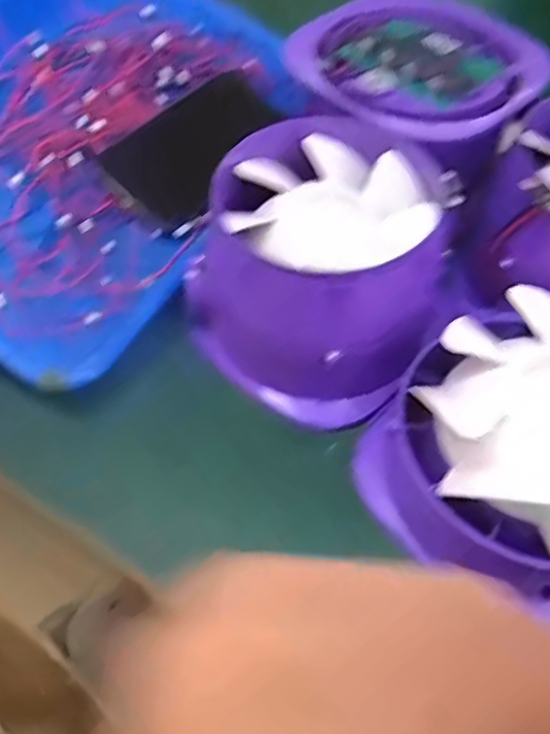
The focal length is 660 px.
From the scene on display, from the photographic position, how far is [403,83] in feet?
1.23

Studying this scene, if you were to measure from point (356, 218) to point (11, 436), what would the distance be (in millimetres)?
234

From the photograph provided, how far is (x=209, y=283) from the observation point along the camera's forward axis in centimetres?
36.5

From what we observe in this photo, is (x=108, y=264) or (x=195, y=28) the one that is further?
(x=195, y=28)

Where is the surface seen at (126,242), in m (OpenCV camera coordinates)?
(-0.094, -0.079, 0.413)

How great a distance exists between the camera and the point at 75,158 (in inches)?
16.87

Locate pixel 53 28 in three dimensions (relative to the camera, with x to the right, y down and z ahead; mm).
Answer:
(-164, -250, 481)

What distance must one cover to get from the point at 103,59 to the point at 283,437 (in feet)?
1.02

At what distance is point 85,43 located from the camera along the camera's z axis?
0.47 meters

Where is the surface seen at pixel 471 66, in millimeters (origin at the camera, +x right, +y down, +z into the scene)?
(119, -182, 398)

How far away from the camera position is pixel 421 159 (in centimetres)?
34.5

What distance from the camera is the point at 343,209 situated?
0.35m

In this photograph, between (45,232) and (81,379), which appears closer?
(81,379)

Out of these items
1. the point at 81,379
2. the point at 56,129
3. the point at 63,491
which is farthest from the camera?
the point at 56,129

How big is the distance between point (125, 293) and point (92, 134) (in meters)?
0.12

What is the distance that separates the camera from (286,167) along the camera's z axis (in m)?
0.35

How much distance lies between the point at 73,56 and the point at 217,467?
31.5 centimetres

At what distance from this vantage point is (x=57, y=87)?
0.46 metres

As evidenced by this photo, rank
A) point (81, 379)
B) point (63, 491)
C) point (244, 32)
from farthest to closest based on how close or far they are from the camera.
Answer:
point (244, 32) > point (63, 491) > point (81, 379)

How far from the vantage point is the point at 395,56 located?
0.39 meters

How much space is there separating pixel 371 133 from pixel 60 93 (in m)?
0.24

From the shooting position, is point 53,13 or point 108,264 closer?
point 108,264

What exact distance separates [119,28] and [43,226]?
184 mm
